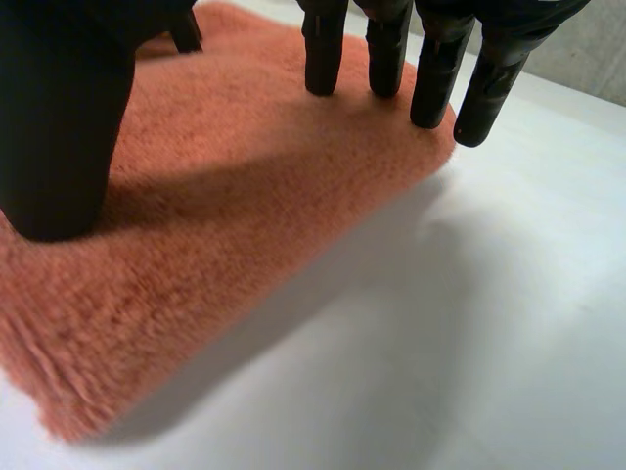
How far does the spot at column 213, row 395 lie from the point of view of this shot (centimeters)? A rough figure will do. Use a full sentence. Along the camera's viewing axis, the spot at column 213, row 395 is 11 centimetres out.
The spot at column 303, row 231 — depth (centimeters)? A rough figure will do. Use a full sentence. The spot at column 303, row 231 is at a depth of 12 centimetres.
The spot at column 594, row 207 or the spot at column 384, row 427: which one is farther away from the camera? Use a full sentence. Looking at the spot at column 594, row 207 and the spot at column 384, row 427, the one further back is the spot at column 594, row 207.
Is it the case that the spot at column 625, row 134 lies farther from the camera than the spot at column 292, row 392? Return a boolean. true
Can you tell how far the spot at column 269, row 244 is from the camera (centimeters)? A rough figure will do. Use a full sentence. The spot at column 269, row 244 lies at roughly 11 centimetres from the camera.
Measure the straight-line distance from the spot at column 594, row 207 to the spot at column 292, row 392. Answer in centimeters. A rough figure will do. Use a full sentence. The distance separating the spot at column 594, row 207 and the spot at column 292, row 392 is roughly 22 centimetres.
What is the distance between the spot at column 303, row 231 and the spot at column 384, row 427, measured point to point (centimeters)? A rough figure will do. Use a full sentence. The segment joining the spot at column 303, row 231 and the spot at column 384, row 427 has a length of 6 centimetres.
